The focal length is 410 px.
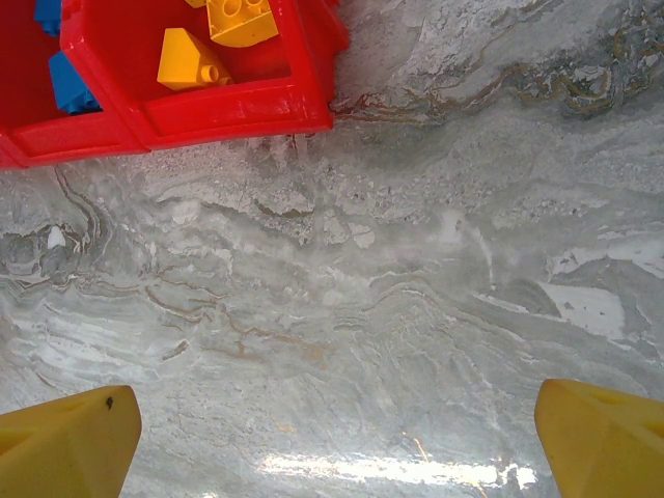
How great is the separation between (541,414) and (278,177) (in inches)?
7.40

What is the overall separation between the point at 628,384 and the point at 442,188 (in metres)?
0.118

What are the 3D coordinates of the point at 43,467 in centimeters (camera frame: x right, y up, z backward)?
(-4.7, -3.5, -6.5)

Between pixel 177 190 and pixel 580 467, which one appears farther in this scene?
pixel 177 190

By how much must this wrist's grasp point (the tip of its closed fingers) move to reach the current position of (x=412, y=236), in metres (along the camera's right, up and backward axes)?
(0.040, 0.042, -0.116)

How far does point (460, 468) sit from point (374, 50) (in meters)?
0.221

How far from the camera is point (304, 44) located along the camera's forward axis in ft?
0.566

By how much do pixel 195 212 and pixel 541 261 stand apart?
0.204 metres

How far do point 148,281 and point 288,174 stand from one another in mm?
127

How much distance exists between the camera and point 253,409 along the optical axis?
24.1cm

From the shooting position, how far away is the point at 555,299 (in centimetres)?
18.2

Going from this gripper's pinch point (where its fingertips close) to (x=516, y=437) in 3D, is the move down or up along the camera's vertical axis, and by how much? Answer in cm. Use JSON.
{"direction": "down", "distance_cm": 5.2}

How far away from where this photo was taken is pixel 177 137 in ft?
0.759

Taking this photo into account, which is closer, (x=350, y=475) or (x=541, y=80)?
(x=541, y=80)

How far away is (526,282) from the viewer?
0.615 ft

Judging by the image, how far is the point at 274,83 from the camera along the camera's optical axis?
19.2 centimetres

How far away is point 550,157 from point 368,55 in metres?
0.110

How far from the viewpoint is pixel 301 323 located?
0.759 feet

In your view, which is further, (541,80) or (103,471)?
(541,80)

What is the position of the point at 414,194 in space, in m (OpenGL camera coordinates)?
(0.042, 0.028, -0.210)

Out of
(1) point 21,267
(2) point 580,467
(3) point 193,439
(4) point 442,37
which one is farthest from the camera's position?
(1) point 21,267

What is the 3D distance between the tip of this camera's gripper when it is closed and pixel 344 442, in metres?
0.142

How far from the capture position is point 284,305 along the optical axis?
0.236 meters

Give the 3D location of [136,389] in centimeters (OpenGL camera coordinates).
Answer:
(-13.6, -9.7, -27.8)

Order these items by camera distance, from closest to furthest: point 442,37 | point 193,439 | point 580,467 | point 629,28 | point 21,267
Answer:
1. point 580,467
2. point 629,28
3. point 442,37
4. point 193,439
5. point 21,267

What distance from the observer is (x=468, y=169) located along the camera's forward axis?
0.200m

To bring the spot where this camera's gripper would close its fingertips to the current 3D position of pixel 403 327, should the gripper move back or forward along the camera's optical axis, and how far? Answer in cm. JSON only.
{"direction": "forward", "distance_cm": 11.6}
